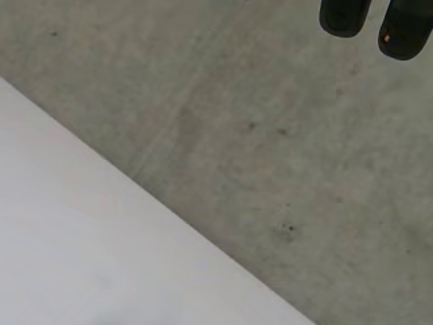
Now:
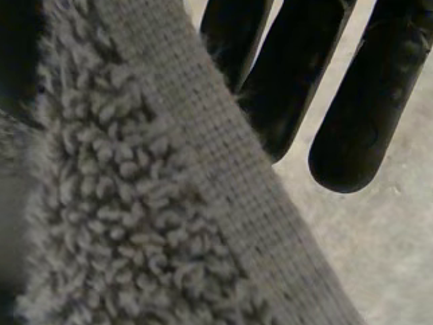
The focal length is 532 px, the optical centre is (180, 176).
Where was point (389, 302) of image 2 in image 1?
[281, 92]
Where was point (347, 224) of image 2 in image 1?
[249, 24]
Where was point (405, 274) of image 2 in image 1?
[296, 67]
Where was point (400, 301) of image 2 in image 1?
[290, 90]
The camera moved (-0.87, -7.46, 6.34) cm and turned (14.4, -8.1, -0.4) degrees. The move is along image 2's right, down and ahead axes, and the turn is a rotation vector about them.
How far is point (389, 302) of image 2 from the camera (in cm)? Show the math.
Same point in image 1: (281, 92)
Lens distortion: small
With the camera's turn undone = (281, 92) rotated by (-14.4, 8.1, 0.4) degrees = (361, 227)
Shift in y = 227 − 302 = -75 px
Pixels from centre = 227 − 176 = 51 px
Depth = (focal length × move down − pixels from centre × move ahead) / shift = (532 × (-7.46) − 51 × 6.34) / (-75) = (-3968.72 − 323.34) / (-75) = -4292.06 / (-75) = 57.2 cm
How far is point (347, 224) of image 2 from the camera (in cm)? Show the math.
Same point in image 1: (249, 24)
Lens distortion: small
With the camera's turn undone = (249, 24) rotated by (-14.4, 8.1, 0.4) degrees = (324, 160)
Shift in y = 160 − 224 = -64 px
Pixels from centre = 160 − 176 = -16 px
Depth = (focal length × move down − pixels from centre × move ahead) / shift = (532 × (-7.46) − (-16) × 6.34) / (-64) = (-3968.72 − (-101.44)) / (-64) = -3867.28 / (-64) = 60.4 cm
